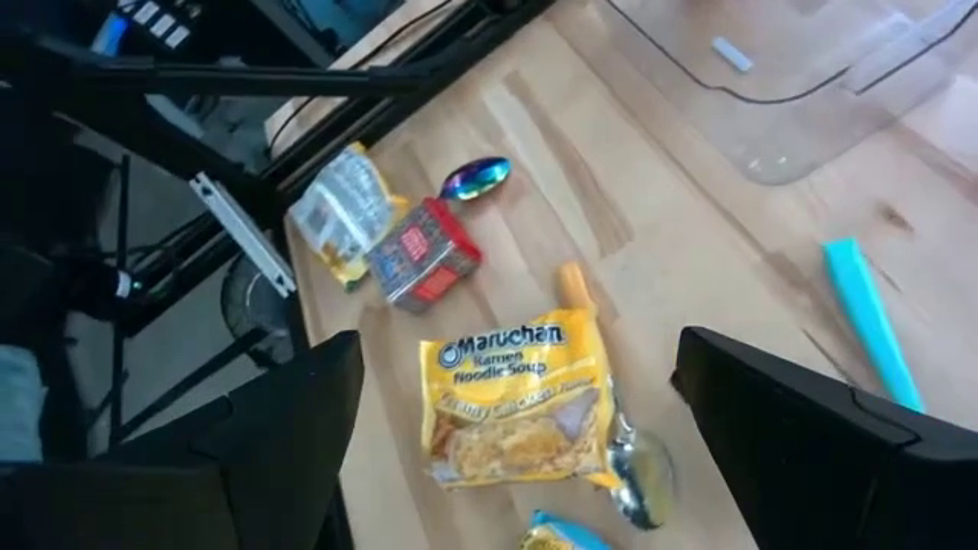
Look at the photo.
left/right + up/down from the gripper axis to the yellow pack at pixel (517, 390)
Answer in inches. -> right 0.4 in; down 5.4 in
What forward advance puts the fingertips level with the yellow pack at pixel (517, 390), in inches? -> 7.5 in
